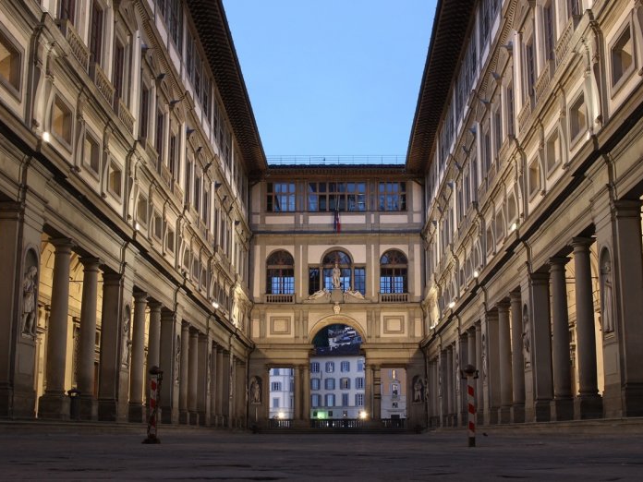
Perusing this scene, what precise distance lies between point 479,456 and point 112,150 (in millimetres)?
24303

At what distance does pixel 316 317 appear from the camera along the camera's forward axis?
67.8 m

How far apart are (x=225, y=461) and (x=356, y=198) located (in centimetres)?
6102

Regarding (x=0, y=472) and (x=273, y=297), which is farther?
(x=273, y=297)

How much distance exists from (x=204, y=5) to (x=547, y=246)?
73.9ft

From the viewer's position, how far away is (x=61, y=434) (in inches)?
915

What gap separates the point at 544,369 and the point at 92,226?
51.8 ft

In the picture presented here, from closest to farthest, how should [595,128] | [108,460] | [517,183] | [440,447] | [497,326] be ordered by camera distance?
[108,460] < [440,447] < [595,128] < [517,183] < [497,326]

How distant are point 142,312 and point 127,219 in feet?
16.0

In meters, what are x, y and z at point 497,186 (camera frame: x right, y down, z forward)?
(7.13, -2.23, 38.93)

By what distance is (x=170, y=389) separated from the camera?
42.9 metres

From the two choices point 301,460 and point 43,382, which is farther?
point 43,382

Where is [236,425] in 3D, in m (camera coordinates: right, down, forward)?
(-5.65, 12.31, 64.37)

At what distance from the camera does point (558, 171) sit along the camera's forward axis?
98.2 feet

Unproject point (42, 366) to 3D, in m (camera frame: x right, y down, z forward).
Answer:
(-11.71, 5.26, 40.58)

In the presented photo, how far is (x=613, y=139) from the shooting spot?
919 inches

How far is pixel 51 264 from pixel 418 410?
3452 centimetres

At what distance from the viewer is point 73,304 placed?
42.9 m

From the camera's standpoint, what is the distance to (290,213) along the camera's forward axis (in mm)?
69525

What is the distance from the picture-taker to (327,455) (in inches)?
441

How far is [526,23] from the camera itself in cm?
3431

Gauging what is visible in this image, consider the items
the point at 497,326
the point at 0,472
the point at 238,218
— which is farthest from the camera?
the point at 238,218

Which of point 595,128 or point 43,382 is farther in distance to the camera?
point 43,382
